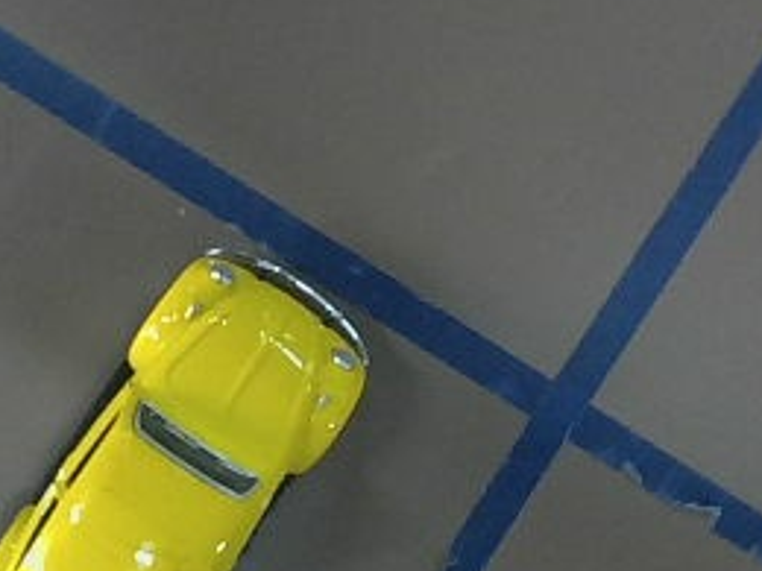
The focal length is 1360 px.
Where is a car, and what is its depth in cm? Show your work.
Position in the image: (238, 387)
Edges: (78, 439), (242, 548)
Span in pixels = √((242 − 78)² + (548 − 439)²) = 197 px
True span ≈ 4.1 cm
Depth = focal length × true span / span in pixels = 1360 × 4.1 / 197 = 28.3 cm
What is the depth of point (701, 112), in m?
0.298
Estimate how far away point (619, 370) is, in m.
0.306
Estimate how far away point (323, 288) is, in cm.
29.7
